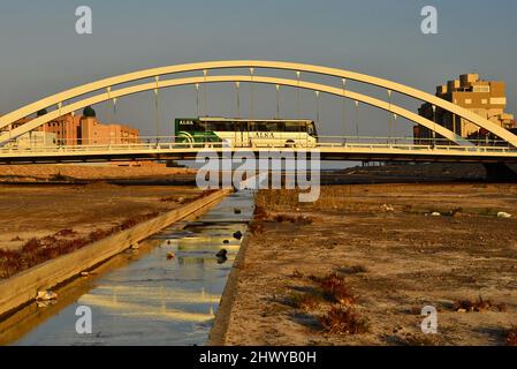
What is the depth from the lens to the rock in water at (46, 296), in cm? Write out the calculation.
Opposite edges: (35, 297), (57, 296)
True size across the view ≈ 38.1 cm
Size in the image = √((57 − 35)² + (297 − 296)²) = 22 px
Focal length ≈ 660 px
Depth = focal length × true size ÷ size in the image = 660 × 38.1 ÷ 22 = 1143.0 cm
